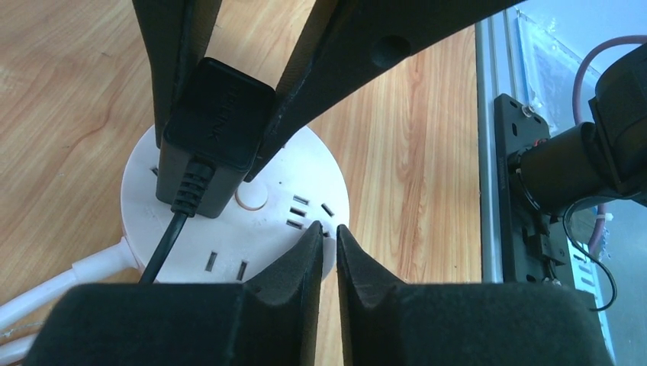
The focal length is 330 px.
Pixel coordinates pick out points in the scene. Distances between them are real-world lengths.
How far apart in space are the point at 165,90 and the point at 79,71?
11.3 cm

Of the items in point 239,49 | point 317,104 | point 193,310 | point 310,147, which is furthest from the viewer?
point 239,49

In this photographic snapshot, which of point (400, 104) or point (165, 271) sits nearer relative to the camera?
point (165, 271)

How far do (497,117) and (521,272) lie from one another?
152 millimetres

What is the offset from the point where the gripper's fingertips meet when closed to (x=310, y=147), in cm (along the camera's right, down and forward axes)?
(-0.9, -3.8, 2.1)

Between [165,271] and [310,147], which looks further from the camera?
[310,147]

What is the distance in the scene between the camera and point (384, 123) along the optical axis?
247mm

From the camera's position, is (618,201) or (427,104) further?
(618,201)

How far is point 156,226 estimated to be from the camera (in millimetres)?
125

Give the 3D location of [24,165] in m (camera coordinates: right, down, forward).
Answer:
(-0.129, -0.009, 0.138)

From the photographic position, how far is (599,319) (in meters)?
0.27

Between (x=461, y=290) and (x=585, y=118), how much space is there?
451 mm

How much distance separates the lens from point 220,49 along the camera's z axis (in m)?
0.21

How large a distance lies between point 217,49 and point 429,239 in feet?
0.61

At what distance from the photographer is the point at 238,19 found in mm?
222

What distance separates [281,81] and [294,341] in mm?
75

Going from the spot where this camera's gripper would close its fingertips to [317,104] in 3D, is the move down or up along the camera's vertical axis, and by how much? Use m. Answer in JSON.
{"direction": "up", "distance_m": 0.040}

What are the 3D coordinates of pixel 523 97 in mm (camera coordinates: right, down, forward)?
(217, -99, 364)

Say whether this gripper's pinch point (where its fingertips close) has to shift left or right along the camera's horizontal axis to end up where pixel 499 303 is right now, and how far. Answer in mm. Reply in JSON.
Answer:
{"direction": "right", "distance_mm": 18}

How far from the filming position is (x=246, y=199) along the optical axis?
143 mm

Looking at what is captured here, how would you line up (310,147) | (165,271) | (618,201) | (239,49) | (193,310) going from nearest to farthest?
(193,310), (165,271), (310,147), (239,49), (618,201)

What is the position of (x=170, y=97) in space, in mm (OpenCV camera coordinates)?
(-44, -25, 91)

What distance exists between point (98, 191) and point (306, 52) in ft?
0.40

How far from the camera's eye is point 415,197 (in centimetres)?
23.2

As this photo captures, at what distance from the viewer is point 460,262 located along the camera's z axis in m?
0.23

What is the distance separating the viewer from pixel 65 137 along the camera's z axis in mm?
148

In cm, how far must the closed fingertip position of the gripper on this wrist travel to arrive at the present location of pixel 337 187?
2.6
